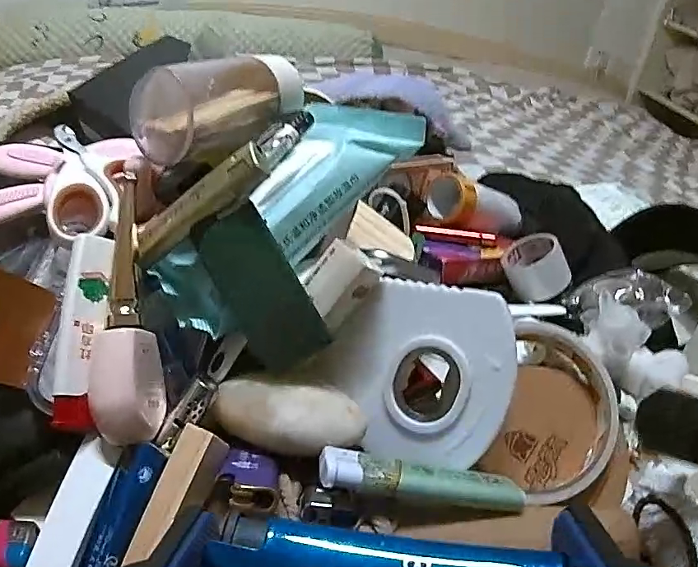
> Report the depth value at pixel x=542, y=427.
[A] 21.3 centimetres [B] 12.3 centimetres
A
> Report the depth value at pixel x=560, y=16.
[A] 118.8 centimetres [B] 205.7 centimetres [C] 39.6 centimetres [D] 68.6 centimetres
A
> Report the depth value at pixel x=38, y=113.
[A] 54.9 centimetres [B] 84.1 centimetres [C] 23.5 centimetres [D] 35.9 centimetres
D
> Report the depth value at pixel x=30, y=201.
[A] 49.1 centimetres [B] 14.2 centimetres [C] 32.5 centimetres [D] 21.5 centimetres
D
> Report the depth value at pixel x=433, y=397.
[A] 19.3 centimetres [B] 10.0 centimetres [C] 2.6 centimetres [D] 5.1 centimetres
A
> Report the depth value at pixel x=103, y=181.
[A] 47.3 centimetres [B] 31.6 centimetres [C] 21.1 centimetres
C
